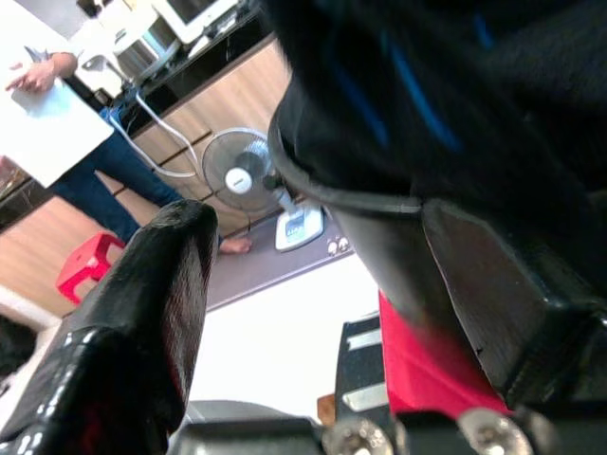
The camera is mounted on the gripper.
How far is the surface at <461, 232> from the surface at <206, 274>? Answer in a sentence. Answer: distance from the surface at <461, 232> to the surface at <206, 274> is roughly 0.056 m
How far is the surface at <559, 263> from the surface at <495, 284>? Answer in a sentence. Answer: distance from the surface at <559, 263> to the surface at <495, 284> is roughly 0.012 m
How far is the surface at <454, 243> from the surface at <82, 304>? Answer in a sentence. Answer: distance from the surface at <454, 243> to the surface at <82, 304> is roughly 0.072 m
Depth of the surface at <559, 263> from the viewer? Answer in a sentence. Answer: The surface at <559, 263> lies at roughly 0.062 m from the camera.
